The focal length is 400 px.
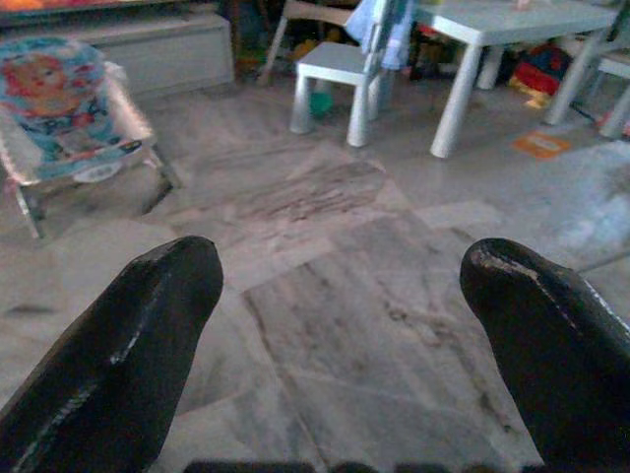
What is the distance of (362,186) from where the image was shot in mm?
1408

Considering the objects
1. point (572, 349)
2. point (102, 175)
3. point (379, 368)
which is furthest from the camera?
point (102, 175)

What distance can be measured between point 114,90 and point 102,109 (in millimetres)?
89

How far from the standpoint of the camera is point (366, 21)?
139.1 cm

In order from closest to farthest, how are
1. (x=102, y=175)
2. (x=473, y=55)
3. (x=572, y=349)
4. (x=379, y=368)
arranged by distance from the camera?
1. (x=572, y=349)
2. (x=379, y=368)
3. (x=102, y=175)
4. (x=473, y=55)

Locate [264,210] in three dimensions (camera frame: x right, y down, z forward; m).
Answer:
(-0.173, -0.086, 1.284)

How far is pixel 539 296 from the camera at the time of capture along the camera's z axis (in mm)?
75

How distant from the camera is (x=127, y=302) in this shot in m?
0.068

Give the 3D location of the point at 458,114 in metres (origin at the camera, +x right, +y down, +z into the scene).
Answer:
(0.512, -0.449, 1.461)

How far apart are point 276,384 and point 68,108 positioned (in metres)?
1.123

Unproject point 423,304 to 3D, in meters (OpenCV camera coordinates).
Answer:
(0.276, 0.174, 1.047)

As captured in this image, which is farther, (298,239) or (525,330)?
(298,239)

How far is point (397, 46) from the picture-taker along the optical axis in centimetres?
140.0

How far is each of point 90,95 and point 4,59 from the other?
10.39 inches

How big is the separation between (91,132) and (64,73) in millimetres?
245

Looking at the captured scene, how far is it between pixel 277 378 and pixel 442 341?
406mm

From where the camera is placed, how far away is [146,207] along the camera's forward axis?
1262 mm

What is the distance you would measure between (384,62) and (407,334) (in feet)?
3.231

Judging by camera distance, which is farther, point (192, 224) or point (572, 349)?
point (192, 224)

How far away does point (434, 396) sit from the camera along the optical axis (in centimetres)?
87.3

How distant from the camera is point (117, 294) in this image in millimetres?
71

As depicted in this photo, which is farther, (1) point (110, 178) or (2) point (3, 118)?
(1) point (110, 178)

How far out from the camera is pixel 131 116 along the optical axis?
121.7cm
